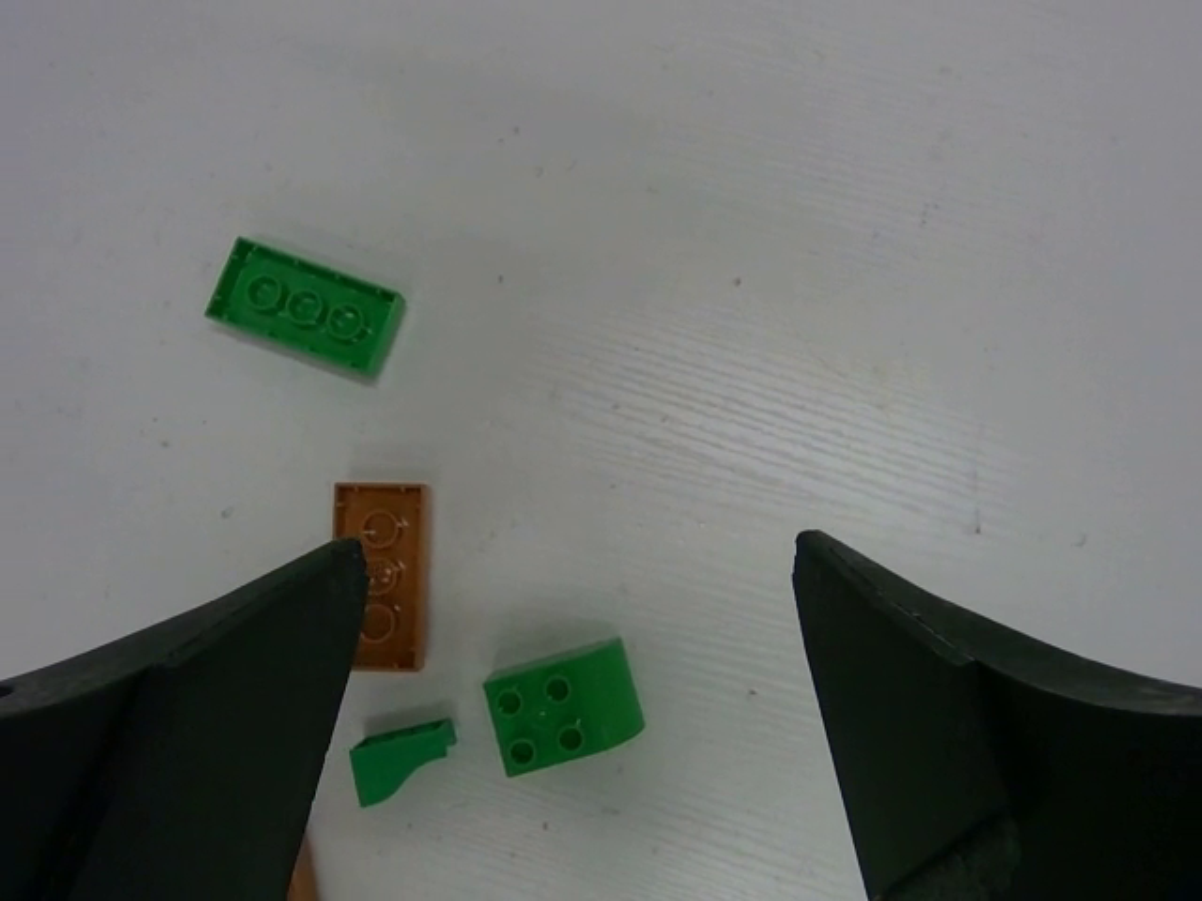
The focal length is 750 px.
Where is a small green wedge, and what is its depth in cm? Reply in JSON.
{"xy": [402, 755], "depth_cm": 24.3}
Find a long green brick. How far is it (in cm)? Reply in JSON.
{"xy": [305, 305], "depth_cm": 26.7}
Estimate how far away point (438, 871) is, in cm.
25.2
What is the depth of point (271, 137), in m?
0.28
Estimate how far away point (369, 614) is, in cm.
25.3
